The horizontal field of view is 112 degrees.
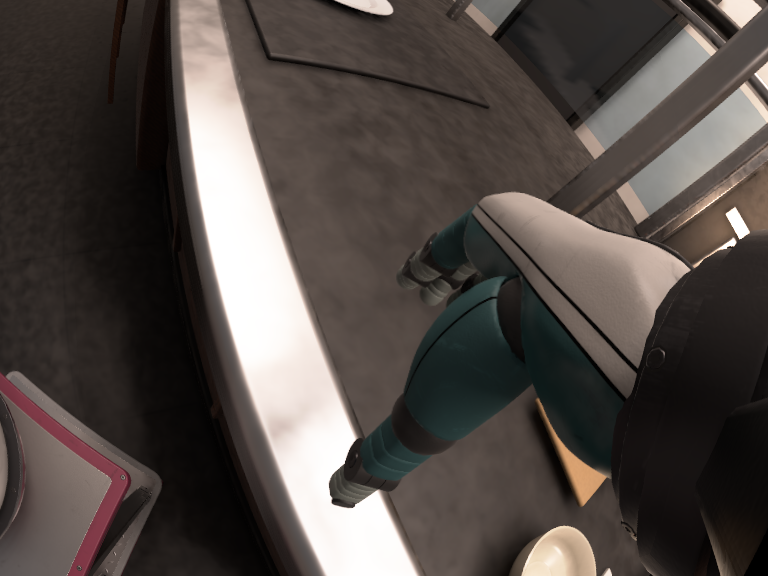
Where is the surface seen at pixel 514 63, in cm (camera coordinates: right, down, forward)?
(54.6, -93.9, 140.0)

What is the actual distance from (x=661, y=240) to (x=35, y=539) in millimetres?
2730

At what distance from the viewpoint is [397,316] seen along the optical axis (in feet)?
1.413

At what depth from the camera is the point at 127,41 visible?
1639 mm

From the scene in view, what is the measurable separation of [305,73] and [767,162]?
2.429 meters

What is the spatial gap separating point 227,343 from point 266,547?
951mm

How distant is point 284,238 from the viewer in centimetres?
33.2

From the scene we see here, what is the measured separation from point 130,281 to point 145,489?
70.8 cm

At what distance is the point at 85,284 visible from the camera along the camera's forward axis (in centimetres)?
105.4

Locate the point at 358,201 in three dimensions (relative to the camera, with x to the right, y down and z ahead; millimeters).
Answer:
(-32, -110, 490)

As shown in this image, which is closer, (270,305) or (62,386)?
(270,305)

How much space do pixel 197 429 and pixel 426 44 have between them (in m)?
1.289

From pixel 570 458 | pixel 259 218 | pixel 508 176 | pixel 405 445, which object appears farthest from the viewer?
pixel 508 176

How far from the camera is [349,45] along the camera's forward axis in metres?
0.687

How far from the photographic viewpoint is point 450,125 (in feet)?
2.419

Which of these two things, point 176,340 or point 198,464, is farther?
point 176,340

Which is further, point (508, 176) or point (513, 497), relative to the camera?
point (508, 176)

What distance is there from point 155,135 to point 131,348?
745mm

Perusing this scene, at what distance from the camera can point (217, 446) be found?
40.25 inches

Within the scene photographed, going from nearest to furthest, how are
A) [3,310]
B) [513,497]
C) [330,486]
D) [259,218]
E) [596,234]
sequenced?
[596,234]
[330,486]
[259,218]
[513,497]
[3,310]

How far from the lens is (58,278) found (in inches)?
39.57

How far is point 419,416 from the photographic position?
10.3cm

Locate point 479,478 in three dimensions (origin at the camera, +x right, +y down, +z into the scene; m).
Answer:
(0.102, 0.203, 0.378)
